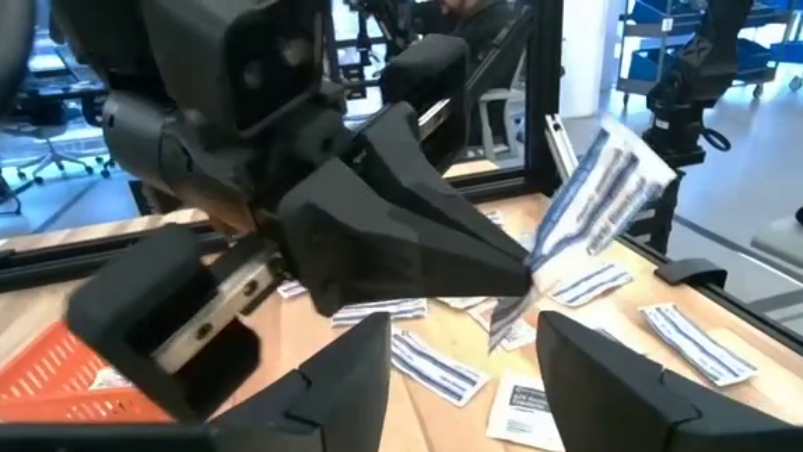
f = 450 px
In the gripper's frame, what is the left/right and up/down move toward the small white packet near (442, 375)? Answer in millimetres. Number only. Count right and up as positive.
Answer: [2, -142]
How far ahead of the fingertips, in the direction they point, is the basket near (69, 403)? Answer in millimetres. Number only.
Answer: 127
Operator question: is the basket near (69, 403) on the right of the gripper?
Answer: No
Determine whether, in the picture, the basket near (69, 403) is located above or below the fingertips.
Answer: Below
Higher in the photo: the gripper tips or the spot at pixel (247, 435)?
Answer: The gripper tips
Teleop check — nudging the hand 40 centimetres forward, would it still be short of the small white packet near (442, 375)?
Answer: No
